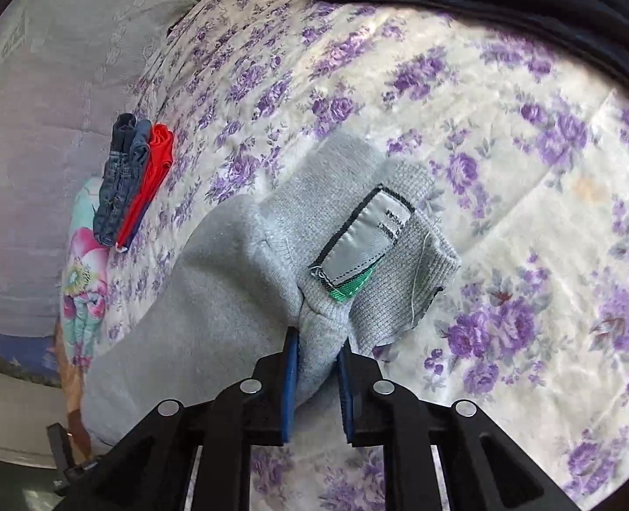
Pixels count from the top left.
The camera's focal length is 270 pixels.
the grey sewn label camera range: 0.11 meters
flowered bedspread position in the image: (536, 231)
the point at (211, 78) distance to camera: 0.40 meters
